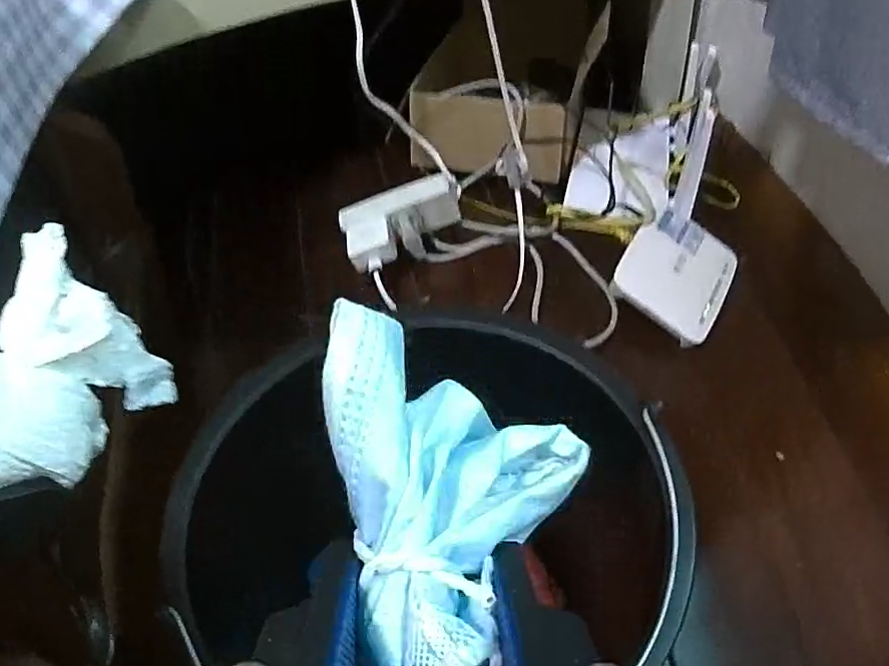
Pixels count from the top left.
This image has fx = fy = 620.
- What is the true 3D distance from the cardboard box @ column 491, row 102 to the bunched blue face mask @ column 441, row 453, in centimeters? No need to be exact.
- Estimated: 66cm.
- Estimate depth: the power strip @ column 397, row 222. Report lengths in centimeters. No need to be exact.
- Somewhere near 65cm.
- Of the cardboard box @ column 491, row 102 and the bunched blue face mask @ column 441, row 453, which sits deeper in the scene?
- The cardboard box is deeper.
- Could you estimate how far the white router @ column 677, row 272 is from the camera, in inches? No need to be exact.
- About 23in from the camera.
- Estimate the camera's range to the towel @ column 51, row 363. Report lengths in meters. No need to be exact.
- Around 0.13m.
